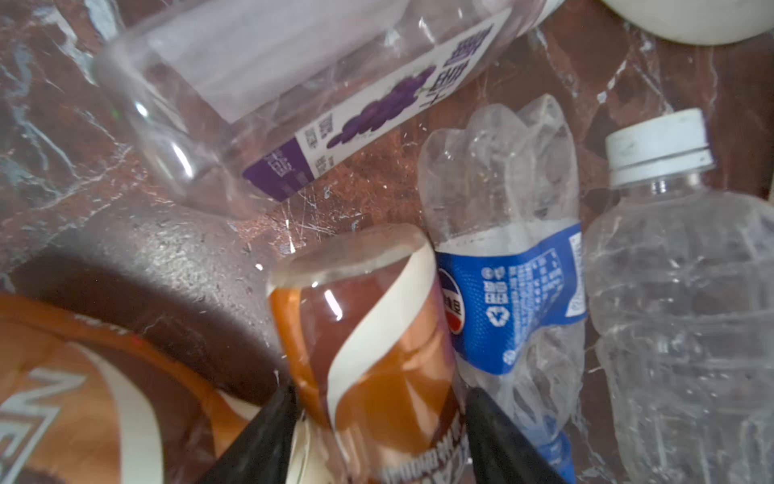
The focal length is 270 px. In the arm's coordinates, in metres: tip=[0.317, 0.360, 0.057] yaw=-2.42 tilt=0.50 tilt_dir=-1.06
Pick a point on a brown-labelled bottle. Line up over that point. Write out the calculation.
Brown-labelled bottle: pixel (368, 356)
Where the gripper would land: (373, 399)
Error right in the picture ≈ -0.004 m
Error up in the picture ≈ 0.022 m
Picture right, in the arm's axes = (cos(yaw), sin(yaw)) = (cos(-2.42), sin(-2.42)) = (-0.751, -0.661)
Picture up, in the arm's axes = (-sin(yaw), cos(yaw)) = (0.661, -0.751)
Move = error right · picture right + error up · picture up = -0.004 · (-0.751, -0.661) + 0.022 · (0.661, -0.751) = (0.018, -0.014) m
Goal = tip + move = (0.317, 0.360) + (0.018, -0.014) = (0.335, 0.346) m
Distance to move = √(0.018² + (-0.014)²) = 0.023 m
Lined up to begin with (within 0.02 m)? 0.023 ≥ 0.02, so no
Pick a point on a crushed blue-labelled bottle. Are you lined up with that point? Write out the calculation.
Crushed blue-labelled bottle: pixel (502, 293)
Where the gripper would land: (373, 399)
Error right in the picture ≈ 0.044 m
Error up in the picture ≈ 0.035 m
Picture right, in the arm's axes = (cos(yaw), sin(yaw)) = (cos(-2.42), sin(-2.42)) = (-0.751, -0.661)
Picture up, in the arm's axes = (-sin(yaw), cos(yaw)) = (0.661, -0.751)
Move = error right · picture right + error up · picture up = 0.044 · (-0.751, -0.661) + 0.035 · (0.661, -0.751) = (-0.010, -0.055) m
Goal = tip + move = (0.317, 0.360) + (-0.010, -0.055) = (0.307, 0.305) m
Distance to move = √((-0.010)² + (-0.055)²) = 0.056 m
Lined up (within 0.02 m)? 0.056 ≥ 0.02, so no
